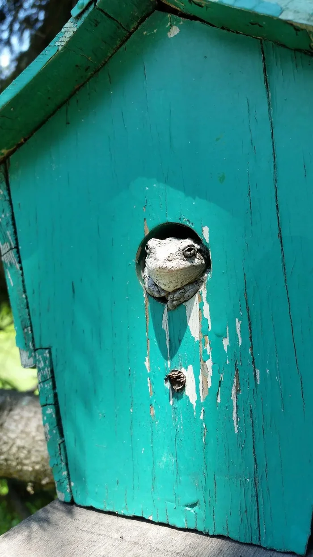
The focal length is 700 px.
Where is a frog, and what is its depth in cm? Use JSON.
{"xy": [175, 269], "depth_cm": 27.8}
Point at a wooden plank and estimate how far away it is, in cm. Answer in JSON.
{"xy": [53, 424], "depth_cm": 33.0}
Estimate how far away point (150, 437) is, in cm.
30.0
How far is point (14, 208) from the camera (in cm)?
33.2
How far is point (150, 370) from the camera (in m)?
0.296
